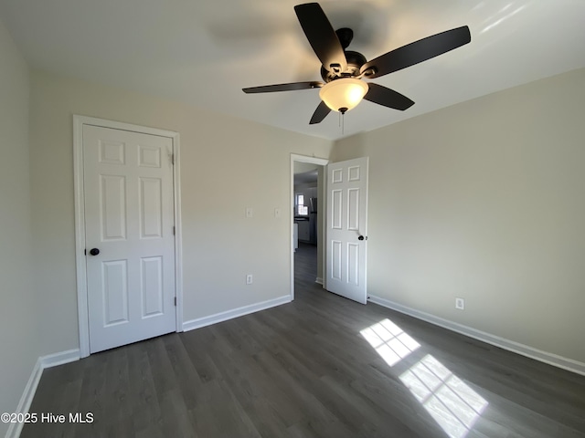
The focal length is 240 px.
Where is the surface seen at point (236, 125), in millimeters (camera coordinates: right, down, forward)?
(-666, -1110, 2855)

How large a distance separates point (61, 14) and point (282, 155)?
2.27 m

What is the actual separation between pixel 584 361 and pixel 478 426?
128 centimetres

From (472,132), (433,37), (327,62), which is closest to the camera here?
(433,37)

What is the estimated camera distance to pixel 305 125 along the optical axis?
10.3 feet

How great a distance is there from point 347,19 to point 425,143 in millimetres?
1881

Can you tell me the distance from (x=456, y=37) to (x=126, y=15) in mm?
1780

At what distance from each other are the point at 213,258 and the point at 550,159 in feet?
10.8

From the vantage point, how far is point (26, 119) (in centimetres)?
182

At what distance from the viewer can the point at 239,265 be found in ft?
9.66

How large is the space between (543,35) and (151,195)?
10.6 ft

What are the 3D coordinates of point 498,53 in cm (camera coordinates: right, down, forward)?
(146, -118, 171)

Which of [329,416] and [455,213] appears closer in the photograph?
[329,416]

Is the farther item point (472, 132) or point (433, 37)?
point (472, 132)

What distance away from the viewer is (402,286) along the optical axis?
3059 millimetres

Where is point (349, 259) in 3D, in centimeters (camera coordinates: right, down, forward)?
(83, 59, 349)

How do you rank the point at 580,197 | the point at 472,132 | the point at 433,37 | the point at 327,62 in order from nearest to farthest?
1. the point at 433,37
2. the point at 327,62
3. the point at 580,197
4. the point at 472,132

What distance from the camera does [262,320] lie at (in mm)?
2836

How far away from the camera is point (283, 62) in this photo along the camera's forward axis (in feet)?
5.90

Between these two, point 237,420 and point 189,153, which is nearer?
point 237,420

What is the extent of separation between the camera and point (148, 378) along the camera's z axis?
187 cm

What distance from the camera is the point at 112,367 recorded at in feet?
6.53

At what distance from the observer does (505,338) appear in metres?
2.28
